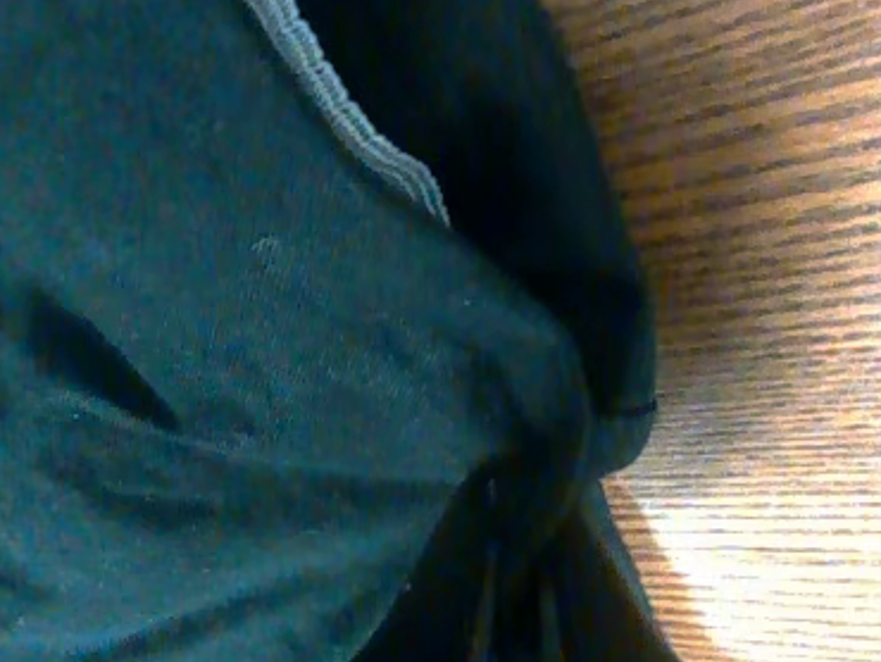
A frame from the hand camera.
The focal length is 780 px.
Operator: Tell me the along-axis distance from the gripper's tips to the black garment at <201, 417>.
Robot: 16 mm in the pointing direction.
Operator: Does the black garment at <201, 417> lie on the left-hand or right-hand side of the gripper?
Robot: The black garment at <201, 417>? left.
